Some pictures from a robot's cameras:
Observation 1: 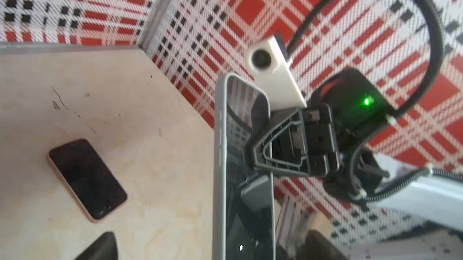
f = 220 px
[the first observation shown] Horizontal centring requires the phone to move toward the right.
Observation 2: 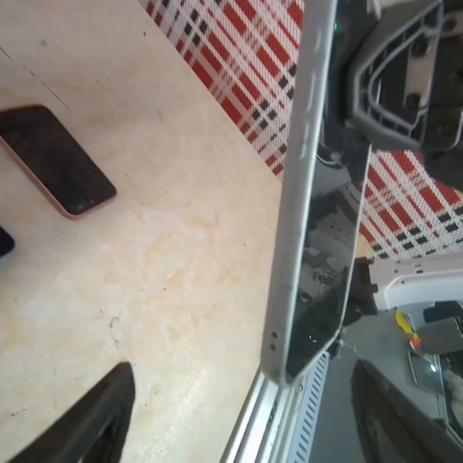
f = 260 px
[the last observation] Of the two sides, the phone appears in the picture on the right.
